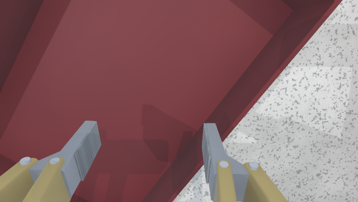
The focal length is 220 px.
Operator: Tell me how far into the scene the bin located at (139, 81) sits, measured from the camera. In inches, please. Tell me briefly.
Robot: Depth: 7.8 inches.
Operator: Distance from camera to the spot at (9, 144): does it exceed 5 inches? Yes or no?
Robot: Yes
Operator: Distance of the spot at (77, 50) from the lens in inches? Tell me briefly.
Robot: I'd say 7.5 inches.
Operator: Straight-line distance, the spot at (337, 39) to the bin located at (139, 81) in inches? Tell me briefly.
Robot: That's roughly 7.0 inches.
Operator: Report the depth value at the spot at (116, 12). In inches, please. Tell me briefly.
Robot: 7.2 inches.
Operator: How much distance separates the camera from the spot at (52, 84) in inches? Tell me briefly.
Robot: 7.9 inches.
